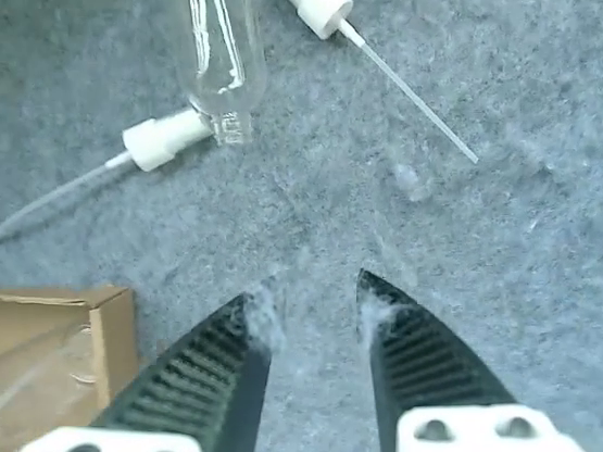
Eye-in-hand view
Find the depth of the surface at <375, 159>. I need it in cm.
Depth: 25.3 cm.
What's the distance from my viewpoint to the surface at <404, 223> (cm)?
It's roughly 25.6 cm from the lens.
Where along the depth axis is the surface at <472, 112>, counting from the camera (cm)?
The depth is 24.3 cm.
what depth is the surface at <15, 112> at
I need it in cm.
Roughly 27.7 cm.
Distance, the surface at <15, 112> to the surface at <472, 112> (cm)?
Estimated: 24.7 cm.
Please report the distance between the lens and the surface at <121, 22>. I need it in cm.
Depth: 26.1 cm.
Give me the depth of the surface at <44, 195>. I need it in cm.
The surface at <44, 195> sits about 28.2 cm away.
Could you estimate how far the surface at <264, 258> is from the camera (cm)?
About 26.9 cm from the camera.
